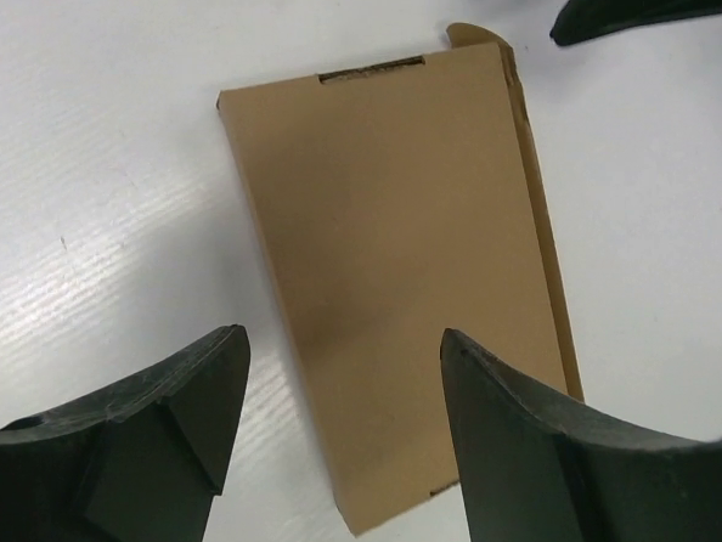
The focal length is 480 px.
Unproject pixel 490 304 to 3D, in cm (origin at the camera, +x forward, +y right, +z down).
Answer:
(23.1, 6.2, 1.6)

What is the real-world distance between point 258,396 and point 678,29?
1.123 ft

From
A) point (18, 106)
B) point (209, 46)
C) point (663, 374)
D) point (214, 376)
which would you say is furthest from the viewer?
point (663, 374)

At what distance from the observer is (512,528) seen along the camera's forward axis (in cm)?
7.8

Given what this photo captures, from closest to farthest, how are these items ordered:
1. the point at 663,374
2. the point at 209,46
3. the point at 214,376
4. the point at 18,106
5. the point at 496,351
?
the point at 214,376, the point at 18,106, the point at 209,46, the point at 496,351, the point at 663,374

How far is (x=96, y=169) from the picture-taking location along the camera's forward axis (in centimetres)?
19.7

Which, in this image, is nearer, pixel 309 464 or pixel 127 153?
pixel 127 153

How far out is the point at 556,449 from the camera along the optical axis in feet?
0.20

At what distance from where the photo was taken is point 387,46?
238 millimetres

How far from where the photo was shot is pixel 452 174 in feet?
0.72

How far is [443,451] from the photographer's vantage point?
8.89 inches

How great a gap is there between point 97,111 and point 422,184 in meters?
0.14

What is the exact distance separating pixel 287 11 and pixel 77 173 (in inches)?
4.67

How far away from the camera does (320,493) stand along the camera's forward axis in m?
0.24

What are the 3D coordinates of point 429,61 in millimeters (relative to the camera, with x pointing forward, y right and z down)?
(213, 30, -94)

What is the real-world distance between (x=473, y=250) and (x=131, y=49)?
0.17m

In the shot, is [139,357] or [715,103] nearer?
[139,357]

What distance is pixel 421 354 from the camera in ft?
0.72

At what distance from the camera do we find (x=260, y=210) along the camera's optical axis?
19.3 cm

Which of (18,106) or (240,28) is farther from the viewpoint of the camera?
(240,28)

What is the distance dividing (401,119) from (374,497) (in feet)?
0.57

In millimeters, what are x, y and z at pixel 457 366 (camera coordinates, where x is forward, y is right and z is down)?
(122, 25, 24)

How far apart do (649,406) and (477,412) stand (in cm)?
27.9
